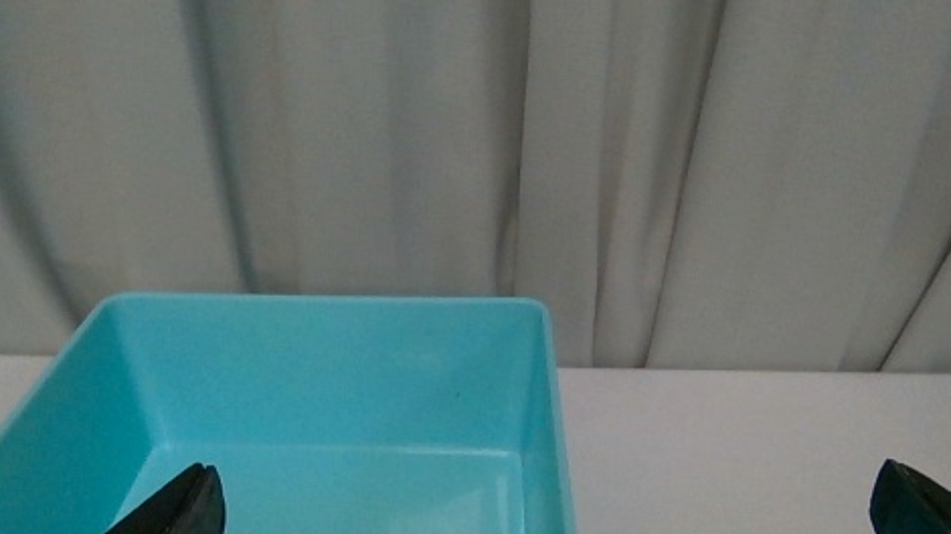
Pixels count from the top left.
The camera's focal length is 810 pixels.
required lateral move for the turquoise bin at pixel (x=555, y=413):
right
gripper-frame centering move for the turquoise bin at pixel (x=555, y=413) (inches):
right: 1.2; down: 5.8
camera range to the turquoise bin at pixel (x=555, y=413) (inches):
13.8
